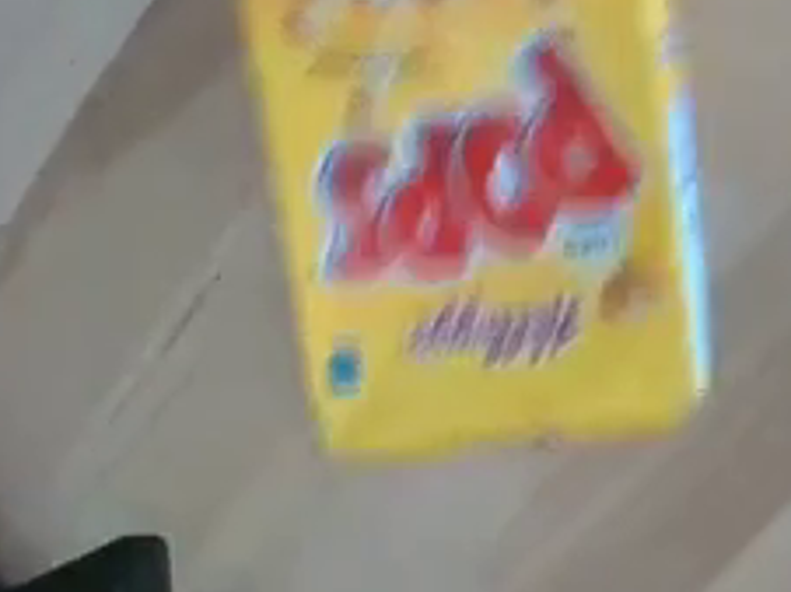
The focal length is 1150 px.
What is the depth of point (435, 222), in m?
0.209
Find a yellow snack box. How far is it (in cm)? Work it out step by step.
Location: (474, 110)
Opposite edges: (259, 134), (685, 70)
Span in the image = √((685 − 259)² + (134 − 70)²) = 431 px
Actual span ≈ 7.7 cm
Distance from the camera = focal length × actual span ÷ span in the image = 1150 × 7.7 ÷ 431 = 20.5 cm
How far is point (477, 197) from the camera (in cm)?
20.6
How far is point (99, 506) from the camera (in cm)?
27.7
